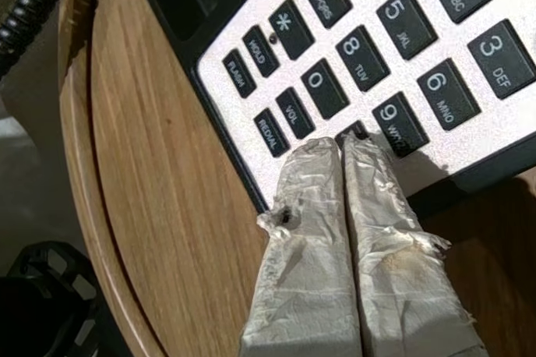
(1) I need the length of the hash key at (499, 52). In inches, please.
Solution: Roughly 0.6 in.
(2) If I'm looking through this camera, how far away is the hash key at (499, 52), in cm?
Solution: Roughly 10.7 cm from the viewpoint.
